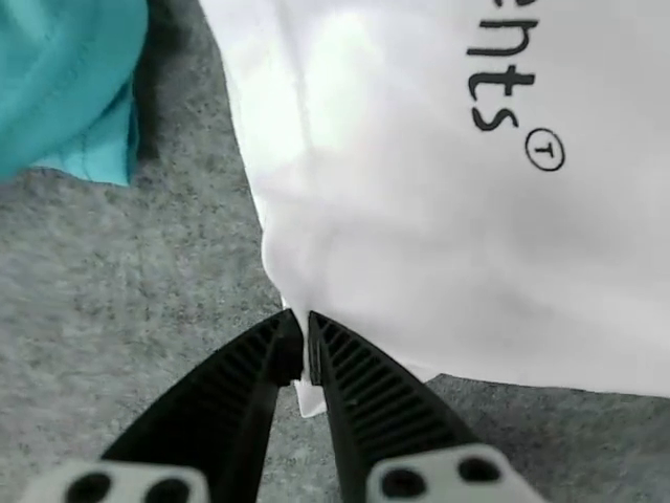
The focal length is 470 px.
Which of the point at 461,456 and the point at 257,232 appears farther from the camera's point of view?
the point at 257,232

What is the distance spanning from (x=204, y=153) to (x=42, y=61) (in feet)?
0.162

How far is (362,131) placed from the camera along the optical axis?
0.440ft

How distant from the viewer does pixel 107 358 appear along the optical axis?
0.179 meters

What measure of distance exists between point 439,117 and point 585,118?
39 millimetres

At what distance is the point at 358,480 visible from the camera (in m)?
0.077

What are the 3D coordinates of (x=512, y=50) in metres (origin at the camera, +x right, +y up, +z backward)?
(0.050, 0.051, -0.126)

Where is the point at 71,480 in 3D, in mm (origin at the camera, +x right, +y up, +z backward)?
(-37, -35, -71)

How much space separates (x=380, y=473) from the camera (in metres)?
0.073

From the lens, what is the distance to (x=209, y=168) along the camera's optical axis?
146 millimetres

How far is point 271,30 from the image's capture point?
0.126m

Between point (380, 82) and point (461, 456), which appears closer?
point (461, 456)

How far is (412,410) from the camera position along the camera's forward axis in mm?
90

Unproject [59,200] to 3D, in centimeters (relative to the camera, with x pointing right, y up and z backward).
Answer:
(-8.3, 1.4, -15.1)

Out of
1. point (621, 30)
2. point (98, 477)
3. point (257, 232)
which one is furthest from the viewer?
point (257, 232)

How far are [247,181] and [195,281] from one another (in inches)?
1.62

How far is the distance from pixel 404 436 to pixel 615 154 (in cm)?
10.0

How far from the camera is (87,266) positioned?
161mm

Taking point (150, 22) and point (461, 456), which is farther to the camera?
point (150, 22)

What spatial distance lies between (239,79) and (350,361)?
3.20 inches

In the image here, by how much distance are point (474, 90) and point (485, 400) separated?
4.54 inches

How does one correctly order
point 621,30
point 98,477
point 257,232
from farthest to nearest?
point 257,232
point 621,30
point 98,477

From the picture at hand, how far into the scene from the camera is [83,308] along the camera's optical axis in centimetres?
16.9
